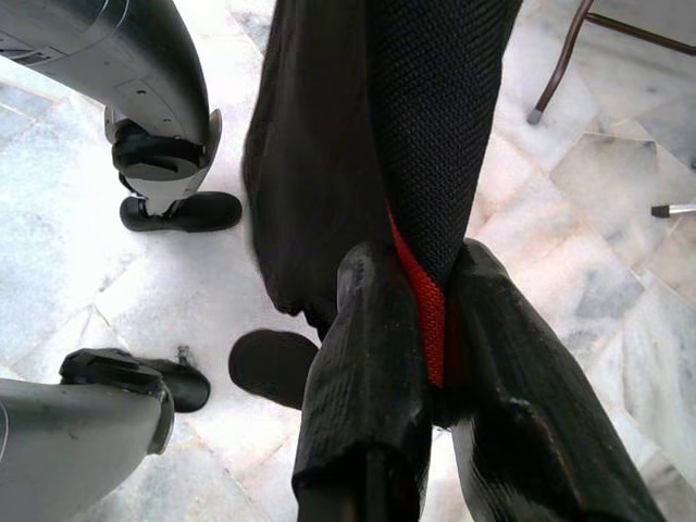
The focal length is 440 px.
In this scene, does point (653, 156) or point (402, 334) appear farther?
point (653, 156)

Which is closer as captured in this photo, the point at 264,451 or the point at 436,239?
the point at 436,239

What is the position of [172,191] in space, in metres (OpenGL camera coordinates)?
(-0.198, 0.075, -0.488)

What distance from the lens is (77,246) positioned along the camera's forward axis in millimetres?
664

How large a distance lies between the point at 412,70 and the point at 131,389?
361 millimetres

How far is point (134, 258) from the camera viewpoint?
67.8cm

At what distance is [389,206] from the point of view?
73mm

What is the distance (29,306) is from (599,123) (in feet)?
3.86

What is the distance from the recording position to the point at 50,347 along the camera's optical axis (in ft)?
2.05

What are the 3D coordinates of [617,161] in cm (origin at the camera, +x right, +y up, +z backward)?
(61.9, 22.3, -99.3)

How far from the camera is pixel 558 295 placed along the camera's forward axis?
879 mm

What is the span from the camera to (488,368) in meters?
0.06

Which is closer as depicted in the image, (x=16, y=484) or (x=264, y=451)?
(x=16, y=484)

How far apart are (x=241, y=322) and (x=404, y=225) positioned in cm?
65.3

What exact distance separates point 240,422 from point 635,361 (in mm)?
793

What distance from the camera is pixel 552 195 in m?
0.93

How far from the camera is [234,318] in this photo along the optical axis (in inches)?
27.18
